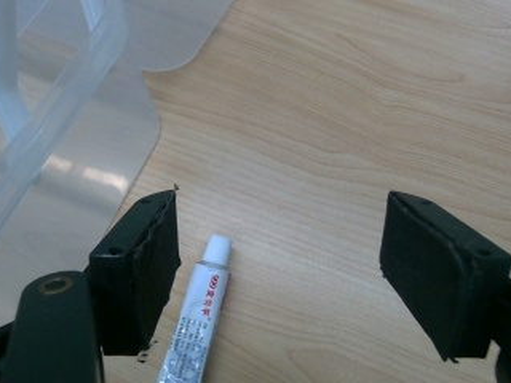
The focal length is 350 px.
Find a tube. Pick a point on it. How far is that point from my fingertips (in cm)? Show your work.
Where the fingertips would meet: at (277, 211), depth ≈ 11.2 cm
Tube: at (197, 318), depth ≈ 18.1 cm
Ahead = object depth − fingertip depth = 18.1 − 11.2 = 6.9 cm
Right of the fingertips ≈ -3.6 cm
Down from the fingertips ≈ 6.0 cm
Straight-line distance = √(ahead² + right² + down²) = √(6.9² + (-3.6)² + 6.0²) = 9.8 cm
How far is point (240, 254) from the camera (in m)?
0.212
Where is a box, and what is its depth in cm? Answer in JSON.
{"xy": [32, 120], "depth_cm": 12.8}
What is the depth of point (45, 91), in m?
0.249
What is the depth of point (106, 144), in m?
0.235
